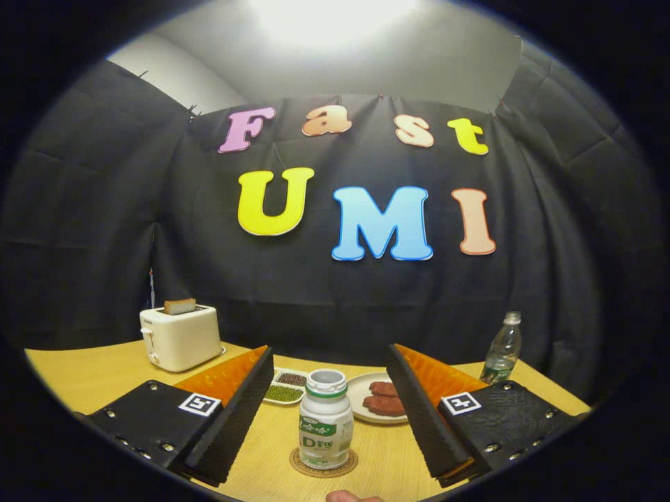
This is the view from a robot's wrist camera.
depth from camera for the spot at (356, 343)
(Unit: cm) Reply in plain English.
The spot at (356, 343) lies at roughly 67.4 centimeters from the camera.
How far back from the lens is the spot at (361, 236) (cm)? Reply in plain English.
The depth at the spot at (361, 236) is 72.8 centimeters.
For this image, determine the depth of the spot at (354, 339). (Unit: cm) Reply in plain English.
Seen from the camera, the spot at (354, 339) lies at a depth of 67.8 centimeters.
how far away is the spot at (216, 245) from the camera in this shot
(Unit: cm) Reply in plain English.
Along the camera's viewing axis, the spot at (216, 245) is 78.5 centimeters out.
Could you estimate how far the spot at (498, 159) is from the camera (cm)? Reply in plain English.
The z-distance from the camera to the spot at (498, 159) is 70.4 centimeters.
